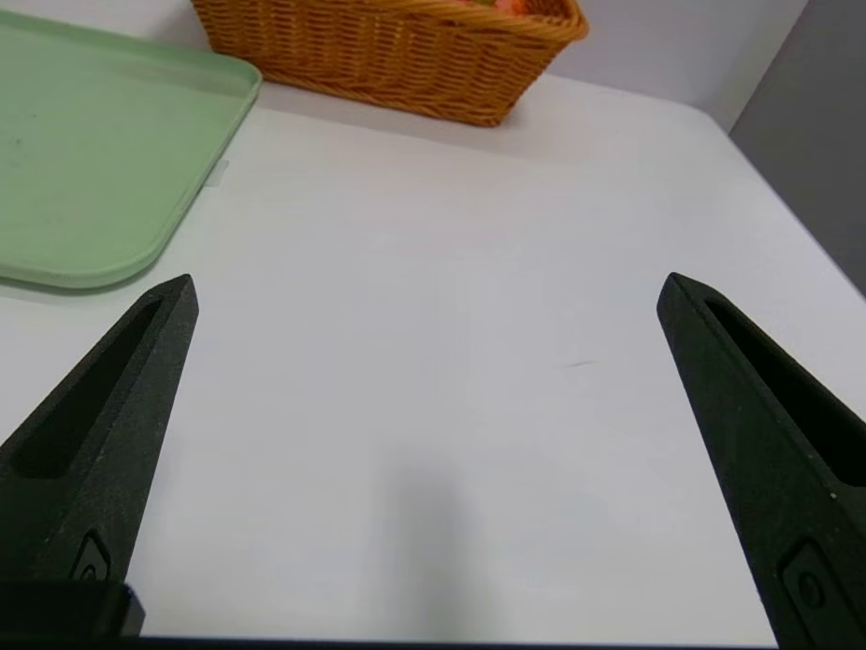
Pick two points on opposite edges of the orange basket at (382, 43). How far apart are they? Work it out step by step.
Real span ≈ 23.7 cm
Edge pixels: (220, 52), (557, 52)
Apparent span = 557 − 220 = 337 px
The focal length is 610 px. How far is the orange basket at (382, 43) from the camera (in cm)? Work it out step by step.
Depth = focal length × real span / apparent span = 610 × 23.7 / 337 = 42.9 cm
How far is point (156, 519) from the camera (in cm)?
18.9
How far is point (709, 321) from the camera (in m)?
0.102
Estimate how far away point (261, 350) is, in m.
0.251
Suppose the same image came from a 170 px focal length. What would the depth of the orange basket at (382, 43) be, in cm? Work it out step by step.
Depth = focal length × real span / apparent span = 170 × 23.7 / 337 = 12.0 cm
